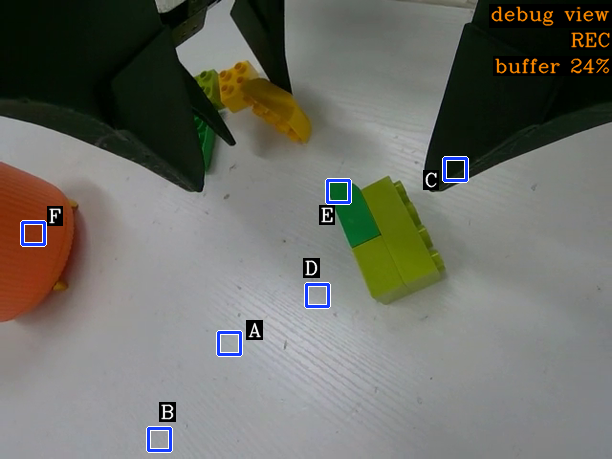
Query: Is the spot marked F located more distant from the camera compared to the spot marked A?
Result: Yes.
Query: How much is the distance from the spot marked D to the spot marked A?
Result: 3.0 in.
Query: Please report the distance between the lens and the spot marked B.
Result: 10.5 in.
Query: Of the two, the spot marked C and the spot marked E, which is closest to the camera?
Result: The spot marked C.
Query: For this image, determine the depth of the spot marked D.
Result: 9.8 in.
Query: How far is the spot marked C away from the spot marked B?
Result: 10.7 in.
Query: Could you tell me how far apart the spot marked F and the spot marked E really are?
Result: 11.1 in.
